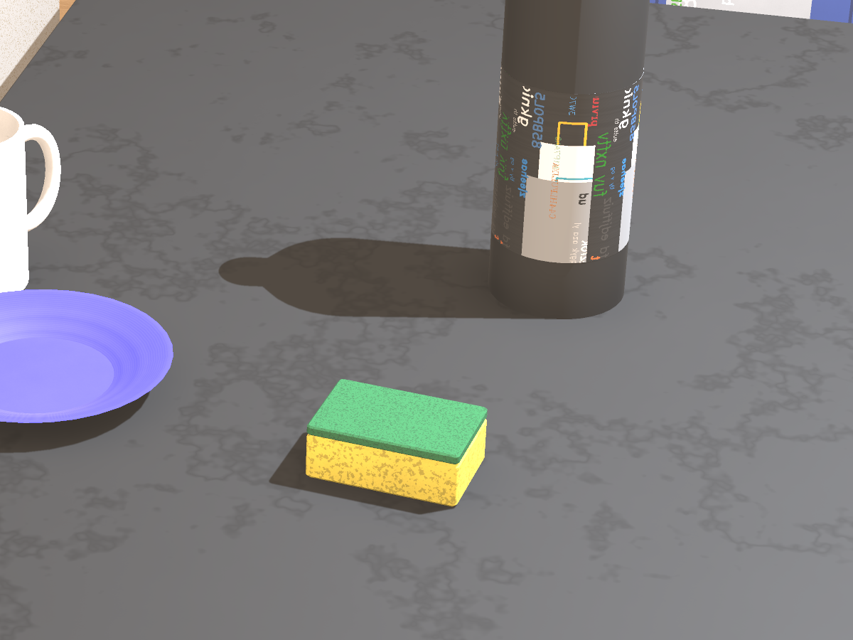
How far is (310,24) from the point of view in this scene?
83.95 inches

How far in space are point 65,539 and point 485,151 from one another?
0.567m

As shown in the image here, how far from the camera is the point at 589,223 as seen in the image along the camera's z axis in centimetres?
170.0

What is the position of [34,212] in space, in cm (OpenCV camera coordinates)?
(-25.1, -6.9, 175.9)

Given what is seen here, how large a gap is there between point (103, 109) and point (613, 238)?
0.447 metres

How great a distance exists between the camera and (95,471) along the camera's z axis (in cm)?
154.8

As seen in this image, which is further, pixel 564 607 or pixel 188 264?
pixel 188 264

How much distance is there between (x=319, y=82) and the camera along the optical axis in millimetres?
2035

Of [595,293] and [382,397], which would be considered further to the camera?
[595,293]

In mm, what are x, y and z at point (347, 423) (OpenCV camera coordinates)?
(-44, 58, 1539)

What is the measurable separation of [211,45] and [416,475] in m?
0.652

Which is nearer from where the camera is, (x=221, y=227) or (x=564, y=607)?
(x=564, y=607)

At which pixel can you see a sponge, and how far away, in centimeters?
[396,442], 152.3 centimeters

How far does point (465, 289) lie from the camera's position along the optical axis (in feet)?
5.770

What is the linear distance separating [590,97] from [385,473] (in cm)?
28.1

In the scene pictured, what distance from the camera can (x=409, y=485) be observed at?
1.532m

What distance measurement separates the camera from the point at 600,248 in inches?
67.42

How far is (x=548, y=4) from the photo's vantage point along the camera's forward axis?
163.3 centimetres
